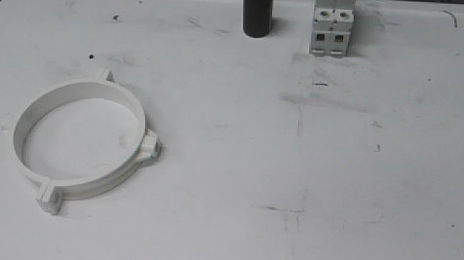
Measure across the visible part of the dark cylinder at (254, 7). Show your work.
Actual span ≈ 2.8 cm
Endpoints: (243, 7), (272, 7)
Apparent span = 272 - 243 = 29 px
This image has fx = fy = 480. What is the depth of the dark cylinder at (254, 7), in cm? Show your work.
Depth = focal length * actual span / apparent span = 480 * 2.8 / 29 = 46.3 cm
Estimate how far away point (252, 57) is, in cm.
48.3
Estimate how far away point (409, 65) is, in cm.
46.3
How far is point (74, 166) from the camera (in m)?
0.42
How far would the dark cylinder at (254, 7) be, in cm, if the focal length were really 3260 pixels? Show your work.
Depth = focal length * actual span / apparent span = 3260 * 2.8 / 29 = 314.8 cm
